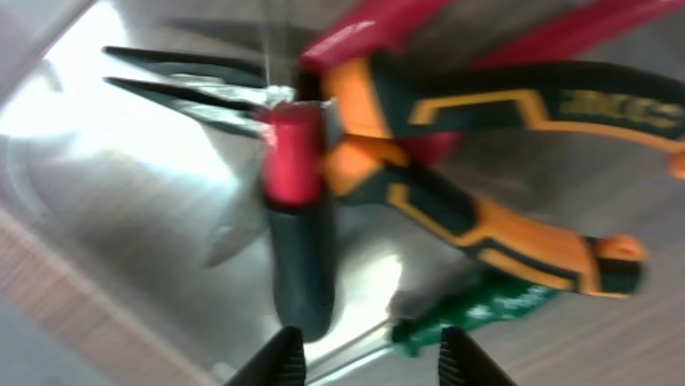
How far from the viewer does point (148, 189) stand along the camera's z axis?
15.6 centimetres

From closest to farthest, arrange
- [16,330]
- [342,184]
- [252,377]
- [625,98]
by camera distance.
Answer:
[252,377] < [625,98] < [342,184] < [16,330]

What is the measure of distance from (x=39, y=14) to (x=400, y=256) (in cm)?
13.7

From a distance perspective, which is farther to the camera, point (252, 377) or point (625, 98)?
point (625, 98)

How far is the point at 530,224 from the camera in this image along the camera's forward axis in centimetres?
12.2

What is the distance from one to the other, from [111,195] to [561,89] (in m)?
0.15

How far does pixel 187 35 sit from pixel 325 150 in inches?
2.22

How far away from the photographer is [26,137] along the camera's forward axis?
15.1cm

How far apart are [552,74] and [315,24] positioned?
0.226 feet

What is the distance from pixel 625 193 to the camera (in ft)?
0.48

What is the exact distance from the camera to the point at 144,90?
119 millimetres

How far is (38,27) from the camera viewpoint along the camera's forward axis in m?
0.14

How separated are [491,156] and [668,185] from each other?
0.07m

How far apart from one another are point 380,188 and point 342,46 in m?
0.04

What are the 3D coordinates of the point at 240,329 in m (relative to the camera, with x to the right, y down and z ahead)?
(-0.042, 0.056, 0.183)

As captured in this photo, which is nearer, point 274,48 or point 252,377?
point 252,377

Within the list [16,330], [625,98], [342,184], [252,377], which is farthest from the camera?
[16,330]

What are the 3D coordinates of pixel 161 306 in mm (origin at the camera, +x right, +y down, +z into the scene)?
(-72, 45, 180)

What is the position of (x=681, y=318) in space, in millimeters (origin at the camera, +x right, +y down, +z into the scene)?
(142, 53, 170)

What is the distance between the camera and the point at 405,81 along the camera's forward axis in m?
0.10

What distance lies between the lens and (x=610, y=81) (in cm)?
9.3

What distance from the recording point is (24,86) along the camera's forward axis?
14.3 cm

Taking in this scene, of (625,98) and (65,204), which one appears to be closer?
(625,98)
